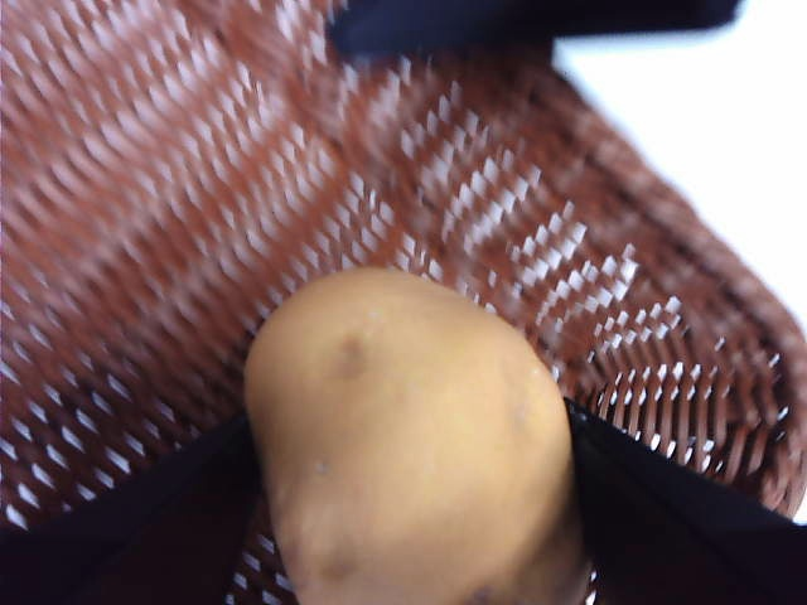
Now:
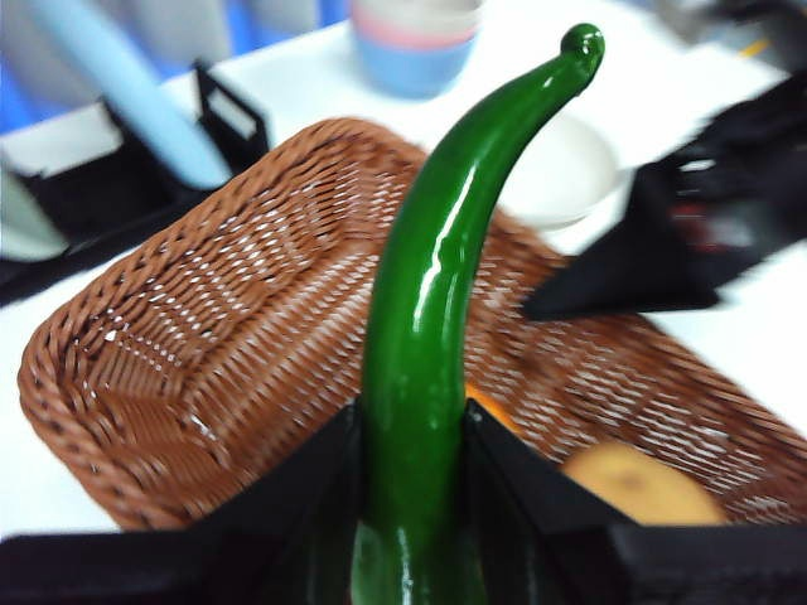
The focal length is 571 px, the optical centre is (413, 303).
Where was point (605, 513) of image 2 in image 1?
on the gripper
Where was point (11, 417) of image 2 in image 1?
out of view
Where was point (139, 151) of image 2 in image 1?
out of view
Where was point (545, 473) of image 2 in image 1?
on the gripper
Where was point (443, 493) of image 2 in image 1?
moved
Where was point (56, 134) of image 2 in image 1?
out of view
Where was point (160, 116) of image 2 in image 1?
out of view
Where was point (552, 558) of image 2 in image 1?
on the gripper
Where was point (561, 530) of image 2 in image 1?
on the gripper
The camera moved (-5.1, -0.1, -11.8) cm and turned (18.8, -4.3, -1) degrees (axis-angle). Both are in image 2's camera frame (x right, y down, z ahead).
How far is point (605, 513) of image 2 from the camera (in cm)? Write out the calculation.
Same point in image 1: it moves with the camera, so can't triangulate
Depth ≈ 8.2 cm
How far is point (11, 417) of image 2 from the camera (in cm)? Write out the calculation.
Same point in image 1: out of view, so can't triangulate
Depth ≈ 38.5 cm
